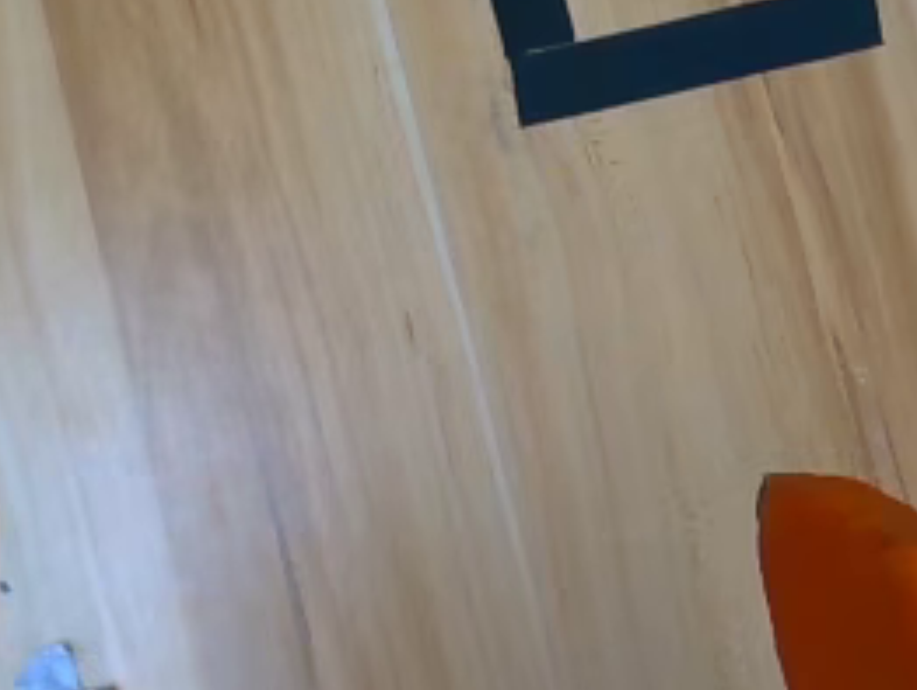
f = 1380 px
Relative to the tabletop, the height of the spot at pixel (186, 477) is 0.0 cm.
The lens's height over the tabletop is 36.7 cm.
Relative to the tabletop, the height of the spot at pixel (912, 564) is 24.8 cm.
